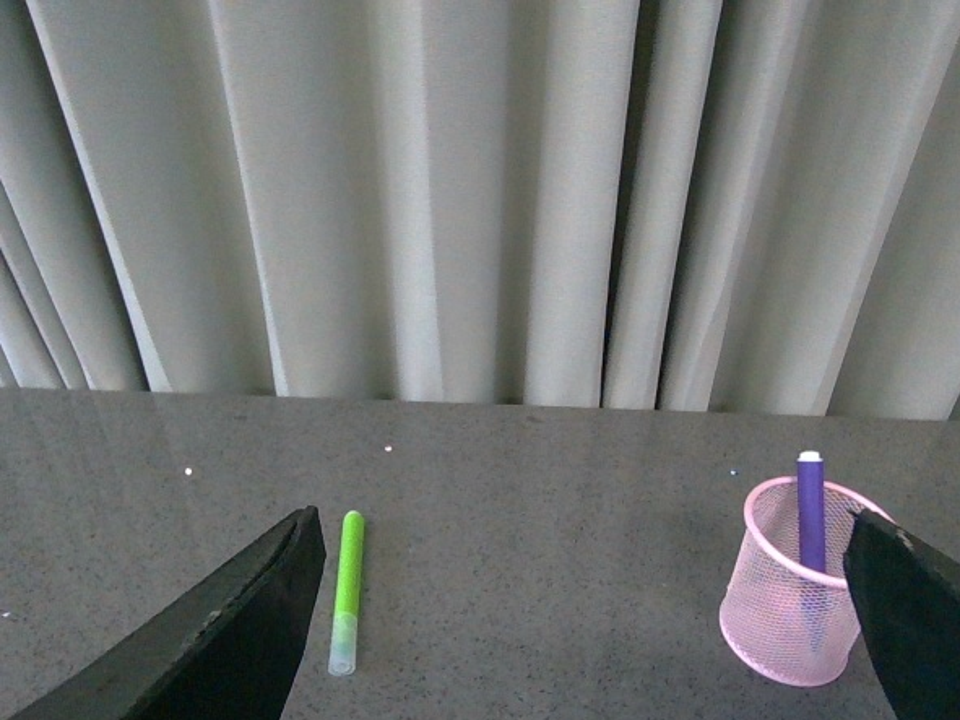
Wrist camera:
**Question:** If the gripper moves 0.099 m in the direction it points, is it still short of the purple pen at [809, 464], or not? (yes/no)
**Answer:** Yes

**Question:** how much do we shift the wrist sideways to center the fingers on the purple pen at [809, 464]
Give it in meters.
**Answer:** Right 0.17 m

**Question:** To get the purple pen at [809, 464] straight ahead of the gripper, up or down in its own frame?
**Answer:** Down

